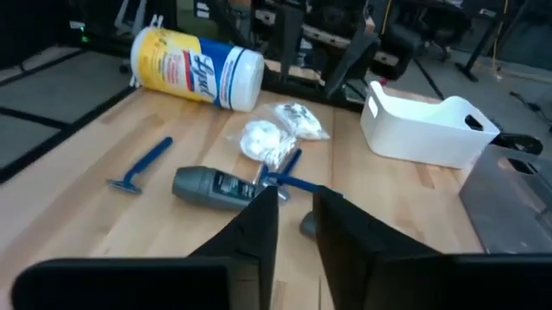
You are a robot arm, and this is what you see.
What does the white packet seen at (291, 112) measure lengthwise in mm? 87
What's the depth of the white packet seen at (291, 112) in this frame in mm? 461
